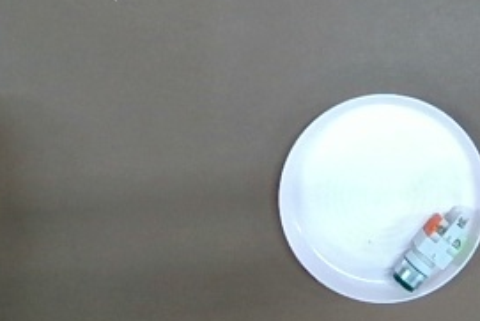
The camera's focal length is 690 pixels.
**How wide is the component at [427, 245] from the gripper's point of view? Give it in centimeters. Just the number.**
3.9

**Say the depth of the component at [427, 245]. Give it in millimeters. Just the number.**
593

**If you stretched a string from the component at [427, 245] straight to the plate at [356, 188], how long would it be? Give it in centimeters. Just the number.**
8.1

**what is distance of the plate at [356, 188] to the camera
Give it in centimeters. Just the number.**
61.7

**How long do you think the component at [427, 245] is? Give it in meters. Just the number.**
0.085

